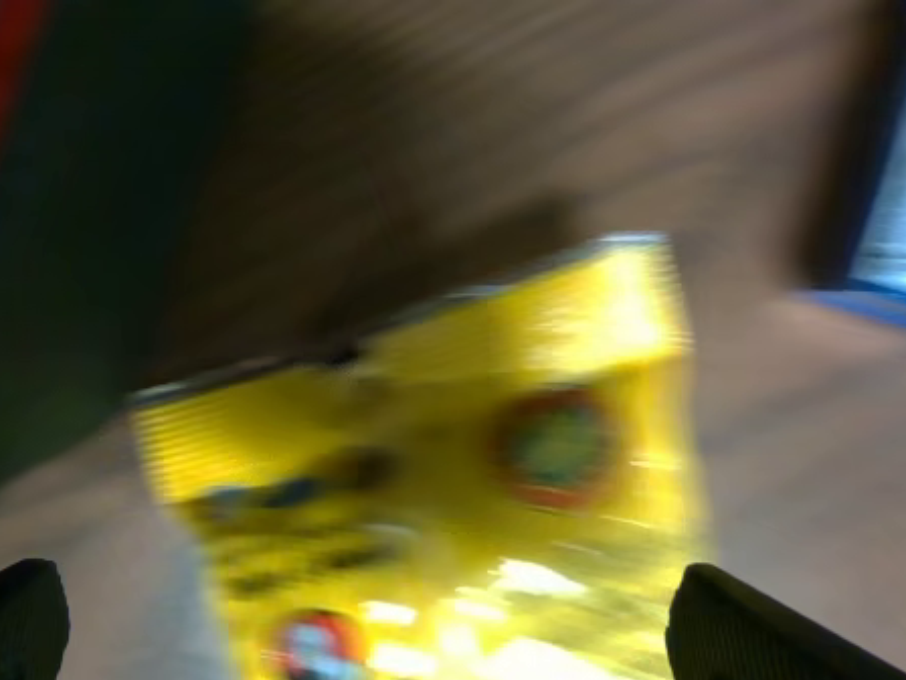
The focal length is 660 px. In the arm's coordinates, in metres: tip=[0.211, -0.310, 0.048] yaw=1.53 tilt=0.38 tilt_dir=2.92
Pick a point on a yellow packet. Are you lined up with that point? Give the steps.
Yellow packet: pixel (431, 492)
Spot straight below the gripper: (345, 526)
Error right in the image ≈ 0.016 m
Error up in the image ≈ 0.007 m
Image right, in the arm's axes = (cos(yaw), sin(yaw)) = (cos(1.53), sin(1.53)) = (0.041, 0.999)
Image up, in the arm's axes = (-sin(yaw), cos(yaw)) = (-0.999, 0.041)
Move = error right × image right + error up × image up = 0.016 × (0.041, 0.999) + 0.007 × (-0.999, 0.041) = (-0.006, 0.016) m
Target = tip + move = (0.211, -0.310) + (-0.006, 0.016) = (0.205, -0.294) m
Distance to move = √((-0.006)² + 0.016²) = 0.017 m
Lined up (within 0.02 m)? 0.017 < 0.02, so yes
